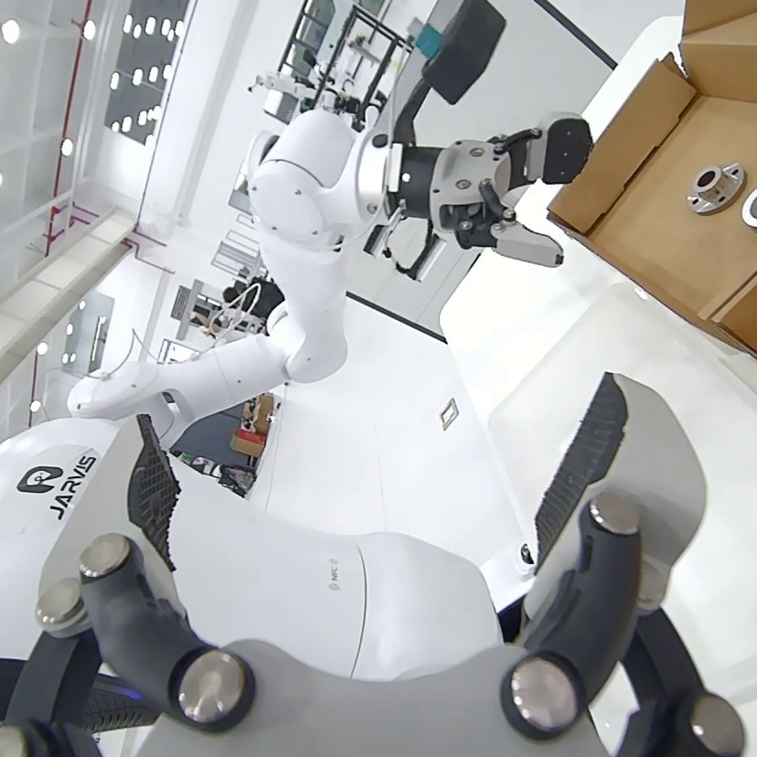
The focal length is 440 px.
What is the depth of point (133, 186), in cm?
590.3
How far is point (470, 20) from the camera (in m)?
0.27
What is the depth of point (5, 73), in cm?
414.2
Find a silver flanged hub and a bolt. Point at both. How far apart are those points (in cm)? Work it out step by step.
Silver flanged hub: at (716, 186), depth ≈ 41.4 cm
Bolt: at (106, 552), depth ≈ 7.9 cm
Difference across the image ≈ 45.5 cm
Depth difference = 41.4 - 7.9 = 33.5 cm
Distance = √(difference across the image² + depth difference²) = √(45.5² + 33.5²) = 56.5 cm
